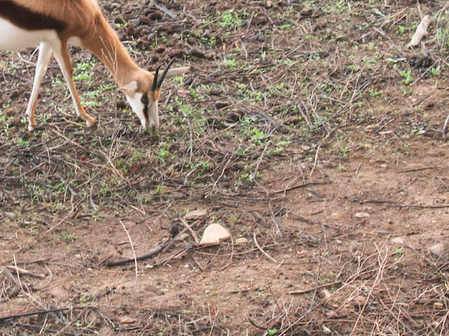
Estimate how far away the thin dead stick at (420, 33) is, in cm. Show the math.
Endpoints: (429, 15), (413, 47)
Actual size ≈ 18.8 cm
Size in pixels = √((429 − 413)² + (47 − 15)²) = 36 px
Focal length ≈ 1980 px
Depth = focal length × actual size ÷ size in pixels = 1980 × 18.8 ÷ 36 = 1034.0 cm
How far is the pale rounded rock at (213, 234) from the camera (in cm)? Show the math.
Endpoints: (200, 236), (231, 236)
Actual size ≈ 12.7 cm
Size in pixels = 231 − 200 = 31 px
Depth = focal length × actual size ÷ size in pixels = 1980 × 12.7 ÷ 31 = 811.2 cm
